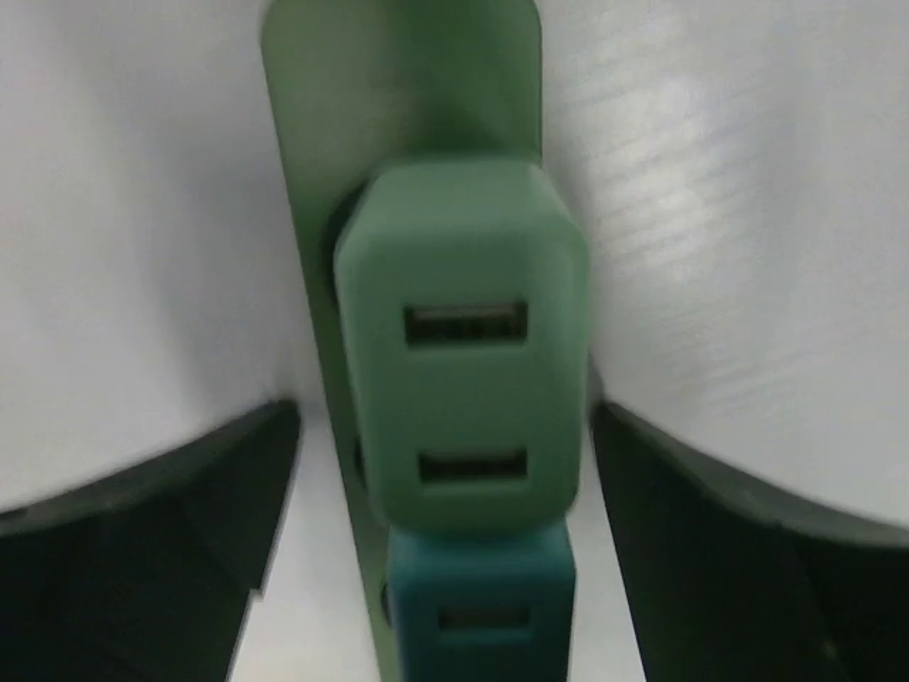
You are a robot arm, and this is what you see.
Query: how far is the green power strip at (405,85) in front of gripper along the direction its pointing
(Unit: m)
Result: ~0.008 m
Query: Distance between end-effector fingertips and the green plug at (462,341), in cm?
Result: ~9.1 cm
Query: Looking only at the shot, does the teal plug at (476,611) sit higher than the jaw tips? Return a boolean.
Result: false
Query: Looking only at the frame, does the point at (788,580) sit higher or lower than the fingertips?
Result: lower
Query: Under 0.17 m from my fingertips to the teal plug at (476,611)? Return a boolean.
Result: true
